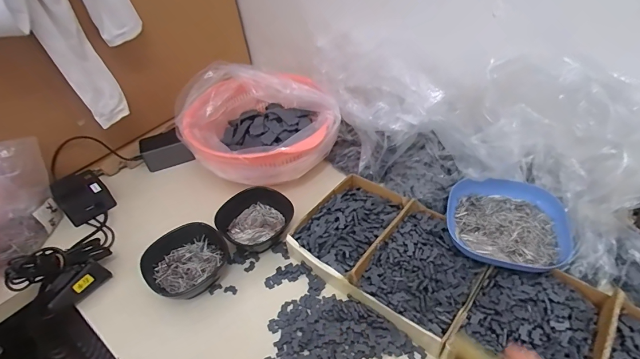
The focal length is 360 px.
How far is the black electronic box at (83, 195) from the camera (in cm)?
61.3
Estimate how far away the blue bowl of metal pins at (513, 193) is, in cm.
47.3
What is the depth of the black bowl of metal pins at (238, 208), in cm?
55.1
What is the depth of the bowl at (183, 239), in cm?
50.0
